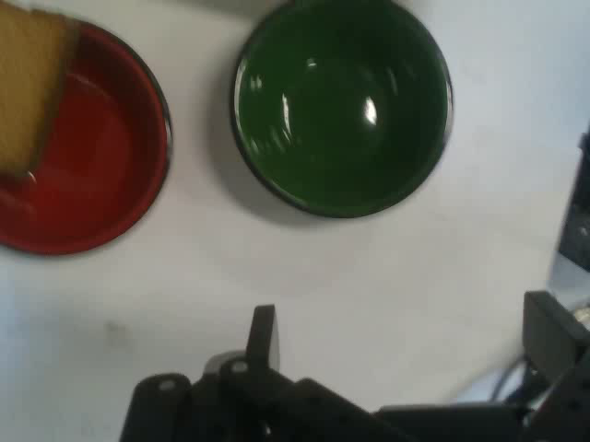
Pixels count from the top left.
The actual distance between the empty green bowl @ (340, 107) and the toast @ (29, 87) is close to 213mm.
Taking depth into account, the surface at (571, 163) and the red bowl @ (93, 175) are 384mm apart.
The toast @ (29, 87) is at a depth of 335mm.
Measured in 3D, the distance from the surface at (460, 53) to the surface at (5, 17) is 325mm.
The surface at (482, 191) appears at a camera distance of 464mm.
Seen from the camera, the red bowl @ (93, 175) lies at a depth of 405mm.
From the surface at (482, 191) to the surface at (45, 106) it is 333mm.
